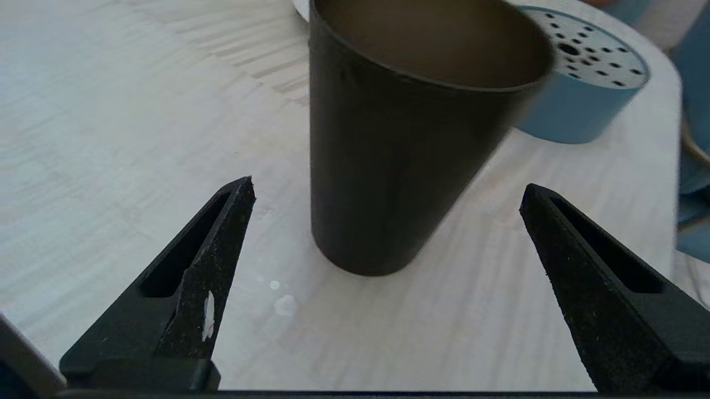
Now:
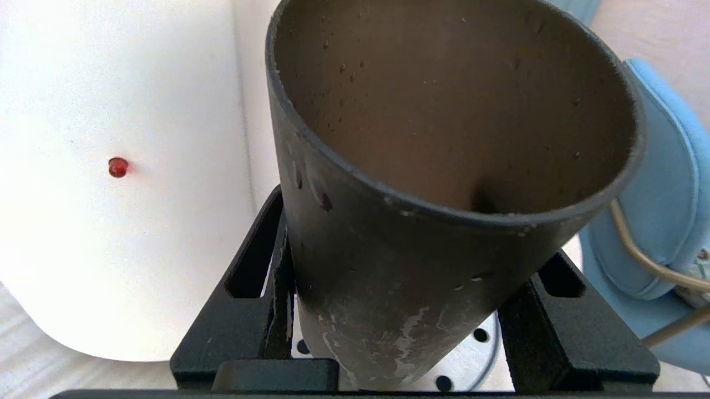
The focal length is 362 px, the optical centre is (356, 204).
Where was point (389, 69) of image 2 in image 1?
out of view
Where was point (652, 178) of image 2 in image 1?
out of view
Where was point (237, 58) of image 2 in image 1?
out of view
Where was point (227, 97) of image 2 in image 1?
out of view
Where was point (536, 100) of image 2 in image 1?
out of view
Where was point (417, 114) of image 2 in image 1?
out of view
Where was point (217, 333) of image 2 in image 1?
on the gripper
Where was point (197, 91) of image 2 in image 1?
out of view
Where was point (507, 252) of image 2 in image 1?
on the gripper
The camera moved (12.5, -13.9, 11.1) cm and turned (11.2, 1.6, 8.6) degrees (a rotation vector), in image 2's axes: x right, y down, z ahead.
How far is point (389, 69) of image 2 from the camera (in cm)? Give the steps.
Same point in image 1: out of view, so can't triangulate
Depth ≈ 13.8 cm
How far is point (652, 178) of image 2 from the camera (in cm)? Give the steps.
Same point in image 1: out of view, so can't triangulate
Depth ≈ 58.5 cm
